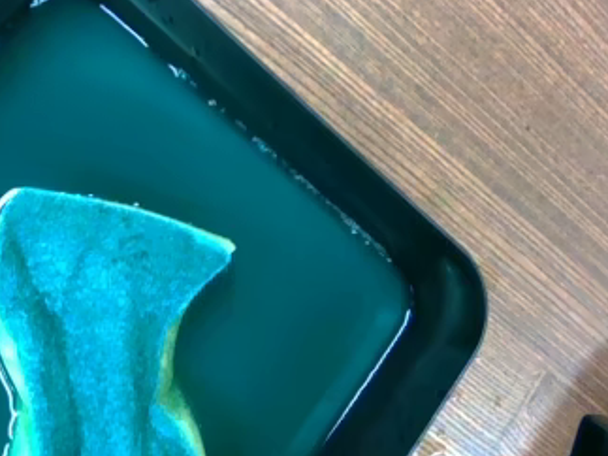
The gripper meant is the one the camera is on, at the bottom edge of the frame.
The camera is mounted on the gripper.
1. In this picture, how far from the camera is the green sponge?
Roughly 0.172 meters from the viewpoint.
2. find the forward offset of the tray at 63,59 from the fingertips along the gripper's pointing direction
0.133 meters ahead.
3. Where is the tray at 63,59 left-right relative to the gripper fingers, and how far?
Approximately 0.066 meters left.
4. What's the horizontal offset of the green sponge from the tool tip in this view?
Close to 0.046 meters left.
